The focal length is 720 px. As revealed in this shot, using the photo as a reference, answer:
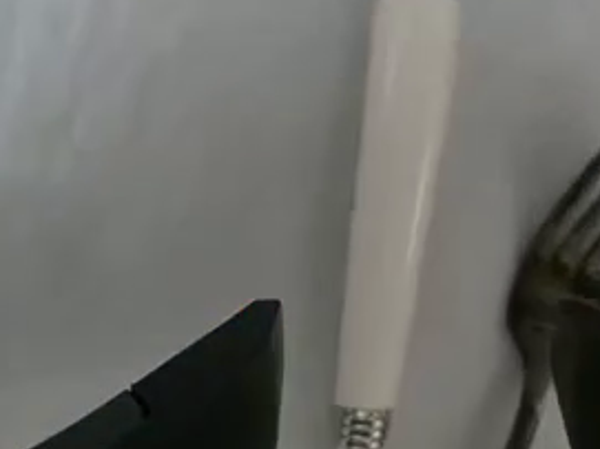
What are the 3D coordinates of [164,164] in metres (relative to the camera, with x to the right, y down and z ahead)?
(-0.030, -0.014, 0.166)

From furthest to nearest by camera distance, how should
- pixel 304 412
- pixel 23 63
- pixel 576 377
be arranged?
pixel 304 412
pixel 23 63
pixel 576 377

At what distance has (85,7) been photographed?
156 mm

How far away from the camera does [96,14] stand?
157 millimetres

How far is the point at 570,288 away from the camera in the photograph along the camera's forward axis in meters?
0.196

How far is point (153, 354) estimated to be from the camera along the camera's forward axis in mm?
172

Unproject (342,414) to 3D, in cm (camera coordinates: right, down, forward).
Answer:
(1.1, 4.8, 18.2)

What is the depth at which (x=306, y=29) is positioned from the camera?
170 millimetres

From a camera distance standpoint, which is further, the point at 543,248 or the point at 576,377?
the point at 543,248

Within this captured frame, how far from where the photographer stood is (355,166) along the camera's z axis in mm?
179

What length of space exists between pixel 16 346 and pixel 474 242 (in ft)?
0.379

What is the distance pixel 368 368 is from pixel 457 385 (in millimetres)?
41

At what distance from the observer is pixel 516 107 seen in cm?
18.9

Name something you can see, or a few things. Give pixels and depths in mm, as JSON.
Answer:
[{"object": "white-handled fork", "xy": [390, 202], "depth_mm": 165}]

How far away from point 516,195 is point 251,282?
0.252 ft

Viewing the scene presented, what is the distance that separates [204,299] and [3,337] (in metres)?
0.044

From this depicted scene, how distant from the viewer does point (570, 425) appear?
9.6 centimetres

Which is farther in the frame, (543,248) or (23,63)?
(543,248)
